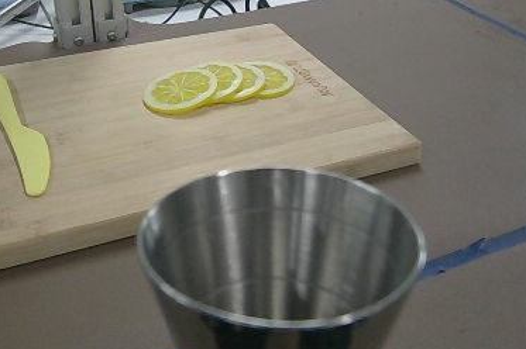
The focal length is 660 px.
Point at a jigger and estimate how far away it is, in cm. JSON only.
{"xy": [284, 270], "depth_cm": 14.3}
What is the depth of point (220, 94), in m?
0.499
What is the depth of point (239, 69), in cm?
53.5
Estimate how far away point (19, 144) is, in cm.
44.7
